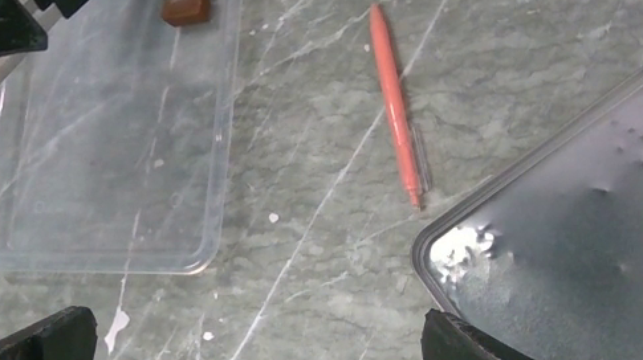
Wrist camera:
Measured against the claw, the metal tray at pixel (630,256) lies right.
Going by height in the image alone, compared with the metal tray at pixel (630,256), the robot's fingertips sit lower.
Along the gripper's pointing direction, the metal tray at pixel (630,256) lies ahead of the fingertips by 112 mm.
